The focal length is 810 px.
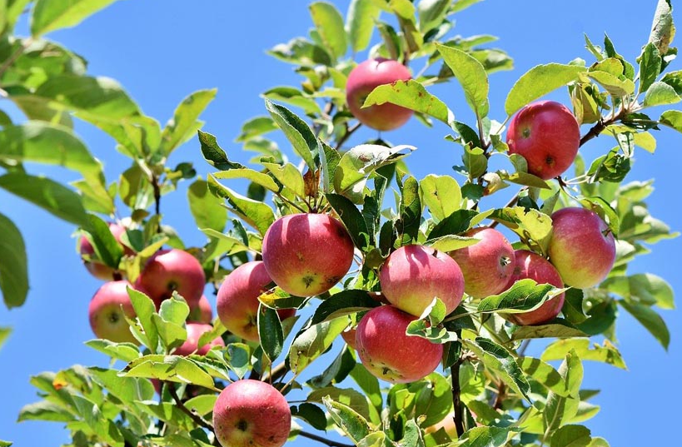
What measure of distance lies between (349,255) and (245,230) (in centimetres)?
49

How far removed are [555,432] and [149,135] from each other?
1912 mm

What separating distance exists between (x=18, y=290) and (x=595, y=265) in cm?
169

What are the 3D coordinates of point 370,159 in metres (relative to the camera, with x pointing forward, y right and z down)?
(1.99, 0.07, -0.16)

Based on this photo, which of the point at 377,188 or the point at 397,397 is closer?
the point at 377,188

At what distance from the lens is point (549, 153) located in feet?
7.76

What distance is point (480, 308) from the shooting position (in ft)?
6.61

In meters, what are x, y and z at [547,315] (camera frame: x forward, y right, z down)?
(2.31, 0.59, 0.26)

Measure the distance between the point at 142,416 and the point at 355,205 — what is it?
124 centimetres

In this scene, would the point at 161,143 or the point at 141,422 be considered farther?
the point at 161,143

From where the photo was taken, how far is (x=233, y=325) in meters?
2.49

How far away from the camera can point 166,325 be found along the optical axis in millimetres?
2425

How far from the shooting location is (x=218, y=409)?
2131mm

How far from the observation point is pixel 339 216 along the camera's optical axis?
79.7 inches

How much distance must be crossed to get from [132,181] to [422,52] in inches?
55.4

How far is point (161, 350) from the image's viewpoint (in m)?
2.55

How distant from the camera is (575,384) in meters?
2.39

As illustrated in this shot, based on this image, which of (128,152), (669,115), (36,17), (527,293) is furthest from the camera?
(128,152)

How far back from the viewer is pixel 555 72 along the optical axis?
92.0 inches

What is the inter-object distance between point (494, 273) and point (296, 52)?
2.35 metres

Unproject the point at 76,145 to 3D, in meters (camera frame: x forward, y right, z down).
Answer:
(1.28, -0.42, -0.12)

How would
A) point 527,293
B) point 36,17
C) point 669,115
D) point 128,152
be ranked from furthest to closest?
point 128,152, point 669,115, point 527,293, point 36,17

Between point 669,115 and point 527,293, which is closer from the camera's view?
point 527,293
